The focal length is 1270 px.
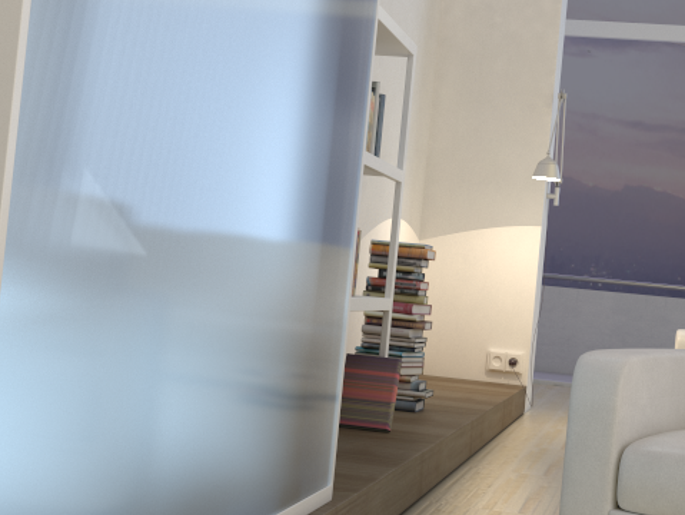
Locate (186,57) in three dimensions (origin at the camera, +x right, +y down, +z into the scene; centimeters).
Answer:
(-23, -30, 189)

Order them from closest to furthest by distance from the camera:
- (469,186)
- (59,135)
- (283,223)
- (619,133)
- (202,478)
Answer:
1. (59,135)
2. (202,478)
3. (283,223)
4. (469,186)
5. (619,133)

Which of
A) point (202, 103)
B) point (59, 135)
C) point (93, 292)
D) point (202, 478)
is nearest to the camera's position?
point (59, 135)

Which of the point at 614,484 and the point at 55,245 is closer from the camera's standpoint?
the point at 55,245

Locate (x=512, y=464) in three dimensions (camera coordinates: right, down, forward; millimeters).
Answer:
(691, 838, 5124)

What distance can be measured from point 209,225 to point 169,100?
27cm

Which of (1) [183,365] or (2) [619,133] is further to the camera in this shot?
(2) [619,133]

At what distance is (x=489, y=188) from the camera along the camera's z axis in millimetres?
7365

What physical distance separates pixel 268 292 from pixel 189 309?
1.32 ft

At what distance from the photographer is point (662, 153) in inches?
619

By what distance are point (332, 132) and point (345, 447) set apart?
4.98ft

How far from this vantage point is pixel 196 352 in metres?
2.05

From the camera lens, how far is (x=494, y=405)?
19.2ft

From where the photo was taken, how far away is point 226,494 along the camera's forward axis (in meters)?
2.26

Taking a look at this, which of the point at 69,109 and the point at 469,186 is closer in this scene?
the point at 69,109

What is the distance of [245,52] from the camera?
7.03 feet

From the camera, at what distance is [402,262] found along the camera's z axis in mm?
5271

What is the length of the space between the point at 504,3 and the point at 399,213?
318 centimetres

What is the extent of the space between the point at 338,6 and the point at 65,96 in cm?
124

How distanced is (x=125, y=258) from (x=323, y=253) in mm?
1041

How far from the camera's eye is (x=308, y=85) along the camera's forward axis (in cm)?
252

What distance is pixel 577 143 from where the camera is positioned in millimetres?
15138

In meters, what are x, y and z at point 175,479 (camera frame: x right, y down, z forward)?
(-0.26, 0.35, 2.01)
